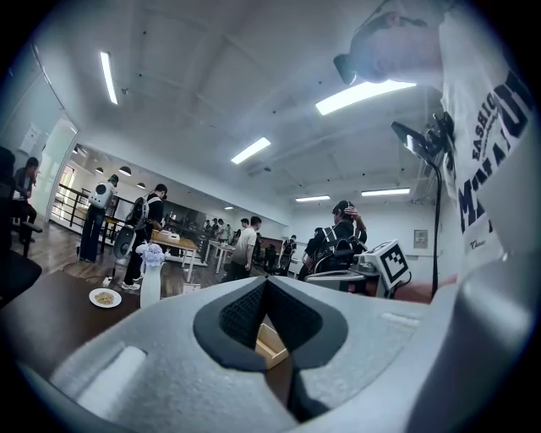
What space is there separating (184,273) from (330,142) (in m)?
4.37

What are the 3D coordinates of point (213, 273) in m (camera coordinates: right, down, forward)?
(-1.471, 1.577, 3.096)

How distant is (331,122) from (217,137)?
9.225 ft

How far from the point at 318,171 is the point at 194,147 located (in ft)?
11.84

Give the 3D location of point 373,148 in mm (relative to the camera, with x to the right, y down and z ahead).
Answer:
(2235, -1421, 2083)

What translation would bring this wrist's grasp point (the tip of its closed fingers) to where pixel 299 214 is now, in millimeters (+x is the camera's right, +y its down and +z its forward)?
(1365, -78, 5381)

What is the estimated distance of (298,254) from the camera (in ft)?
16.17

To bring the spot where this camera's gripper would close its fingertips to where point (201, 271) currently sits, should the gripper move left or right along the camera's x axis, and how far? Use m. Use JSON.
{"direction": "left", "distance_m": 1.774}

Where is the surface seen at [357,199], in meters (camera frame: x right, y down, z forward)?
(3.104, -0.547, 3.874)

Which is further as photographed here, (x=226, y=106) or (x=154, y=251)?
(x=226, y=106)

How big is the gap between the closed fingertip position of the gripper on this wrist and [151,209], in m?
2.08

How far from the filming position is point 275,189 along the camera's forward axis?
5077 millimetres

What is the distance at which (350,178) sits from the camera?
3204 millimetres

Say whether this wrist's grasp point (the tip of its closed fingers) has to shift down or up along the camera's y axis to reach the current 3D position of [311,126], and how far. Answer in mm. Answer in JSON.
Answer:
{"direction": "up", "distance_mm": 1881}

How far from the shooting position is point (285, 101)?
1897mm

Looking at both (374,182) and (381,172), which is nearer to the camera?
(381,172)

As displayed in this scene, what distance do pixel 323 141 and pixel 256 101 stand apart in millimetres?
1619

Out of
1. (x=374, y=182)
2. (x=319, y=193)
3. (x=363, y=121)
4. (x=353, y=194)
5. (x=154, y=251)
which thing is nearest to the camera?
(x=154, y=251)

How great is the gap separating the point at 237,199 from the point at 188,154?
78.57 inches

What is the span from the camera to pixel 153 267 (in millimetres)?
416

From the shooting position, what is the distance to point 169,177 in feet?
9.03

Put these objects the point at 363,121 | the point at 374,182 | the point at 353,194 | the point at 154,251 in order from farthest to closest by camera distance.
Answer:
1. the point at 353,194
2. the point at 374,182
3. the point at 363,121
4. the point at 154,251

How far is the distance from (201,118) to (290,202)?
4.60 meters

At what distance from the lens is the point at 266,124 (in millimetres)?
2480

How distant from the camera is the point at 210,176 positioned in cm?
350.9

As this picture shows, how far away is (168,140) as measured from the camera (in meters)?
2.62
